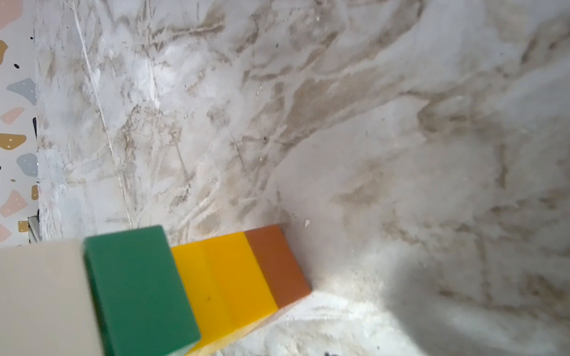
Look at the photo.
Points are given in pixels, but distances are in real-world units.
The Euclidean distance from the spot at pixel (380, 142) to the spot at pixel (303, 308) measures 7.3 cm.
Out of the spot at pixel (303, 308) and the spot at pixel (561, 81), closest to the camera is the spot at pixel (561, 81).
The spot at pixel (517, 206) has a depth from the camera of 8.0 cm.
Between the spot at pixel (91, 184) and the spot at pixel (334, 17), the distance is 30.0 cm.
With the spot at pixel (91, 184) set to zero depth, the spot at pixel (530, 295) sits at -24.5 cm.
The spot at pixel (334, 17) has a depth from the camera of 11.6 cm.
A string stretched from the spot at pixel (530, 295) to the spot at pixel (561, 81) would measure 5.0 cm.
